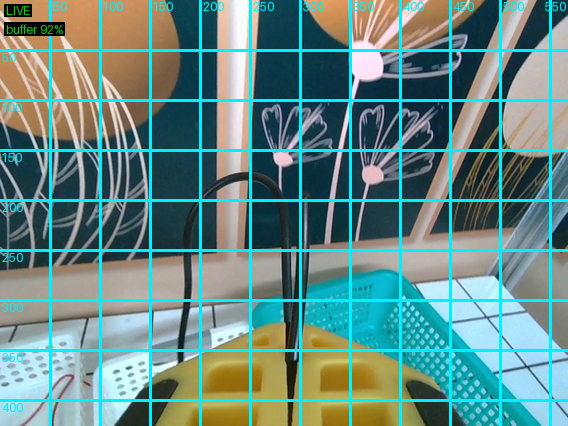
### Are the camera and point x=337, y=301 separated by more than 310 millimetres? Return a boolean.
True

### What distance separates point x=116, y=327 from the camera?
About 554 millimetres.

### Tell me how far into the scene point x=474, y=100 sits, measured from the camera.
About 500 millimetres.

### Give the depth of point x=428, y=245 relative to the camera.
About 673 millimetres.

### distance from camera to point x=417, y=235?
About 646 millimetres.

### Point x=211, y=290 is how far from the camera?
About 601 millimetres.

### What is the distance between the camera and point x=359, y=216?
About 582 millimetres.

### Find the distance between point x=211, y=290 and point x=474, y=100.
About 504 millimetres.

